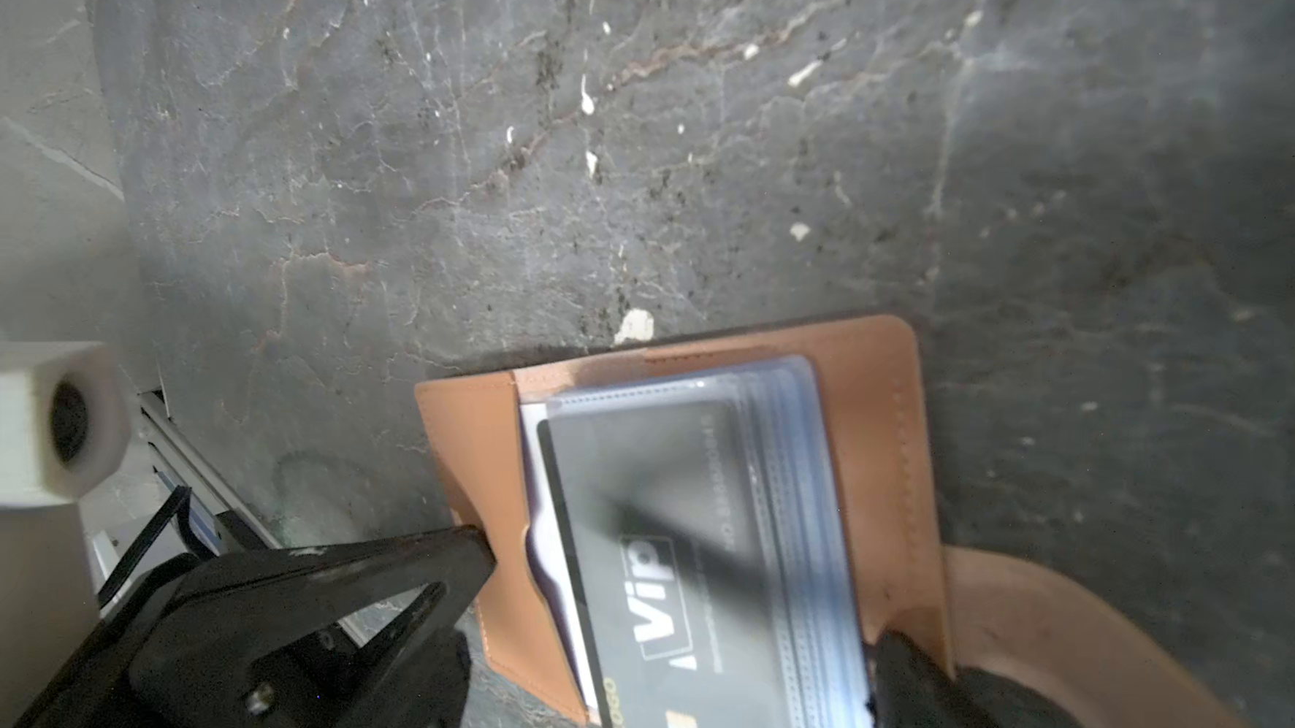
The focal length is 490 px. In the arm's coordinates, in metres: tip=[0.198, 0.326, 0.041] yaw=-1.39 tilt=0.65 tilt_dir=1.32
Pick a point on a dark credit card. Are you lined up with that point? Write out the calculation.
Dark credit card: pixel (650, 476)
Going straight down, the gripper lands at: (704, 608)
Error right in the picture ≈ -0.014 m
Error up in the picture ≈ 0.026 m
Picture right, in the arm's axes = (cos(yaw), sin(yaw)) = (cos(-1.39), sin(-1.39)) = (0.180, -0.984)
Picture up, in the arm's axes = (-sin(yaw), cos(yaw)) = (0.984, 0.180)
Move = error right × picture right + error up × picture up = -0.014 × (0.180, -0.984) + 0.026 × (0.984, 0.180) = (0.023, 0.018) m
New position = tip + move = (0.198, 0.326) + (0.023, 0.018) = (0.221, 0.344) m
Distance to move = √(0.023² + 0.018²) = 0.029 m
Lined up (within 0.02 m)? 0.029 ≥ 0.02, so no
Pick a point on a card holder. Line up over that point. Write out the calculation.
Card holder: pixel (864, 355)
Going straight down, the gripper lands at: (704, 608)
Error right in the picture ≈ 0.026 m
Error up in the picture ≈ 0.053 m
Picture right, in the arm's axes = (cos(yaw), sin(yaw)) = (cos(-1.39), sin(-1.39)) = (0.180, -0.984)
Picture up, in the arm's axes = (-sin(yaw), cos(yaw)) = (0.984, 0.180)
Move = error right × picture right + error up × picture up = 0.026 × (0.180, -0.984) + 0.053 × (0.984, 0.180) = (0.057, -0.016) m
New position = tip + move = (0.198, 0.326) + (0.057, -0.016) = (0.255, 0.310) m
Distance to move = √(0.057² + (-0.016)²) = 0.059 m
Lined up to begin with (within 0.02 m)? 0.059 ≥ 0.02, so no
